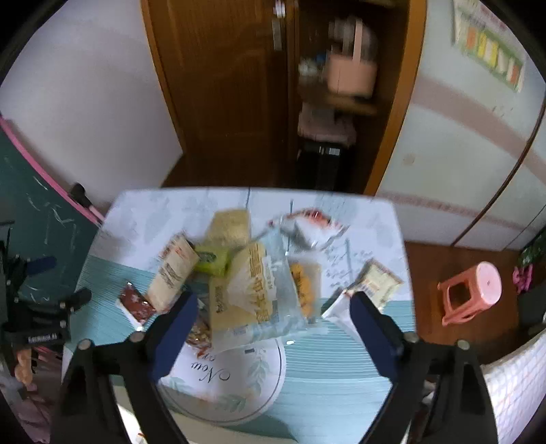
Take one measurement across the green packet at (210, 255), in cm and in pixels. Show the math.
True span ≈ 4.2 cm
Opposite edges: (208, 274), (212, 246)
Span in the image = √((212 − 208)² + (274 − 246)²) = 28 px
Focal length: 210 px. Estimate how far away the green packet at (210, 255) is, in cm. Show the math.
Depth = focal length × true span ÷ span in the image = 210 × 4.2 ÷ 28 = 31.5 cm
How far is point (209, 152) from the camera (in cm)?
151.4
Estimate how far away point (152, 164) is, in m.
1.162
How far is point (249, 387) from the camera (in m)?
0.222
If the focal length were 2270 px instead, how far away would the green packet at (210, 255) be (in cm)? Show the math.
Depth = focal length × true span ÷ span in the image = 2270 × 4.2 ÷ 28 = 340.5 cm
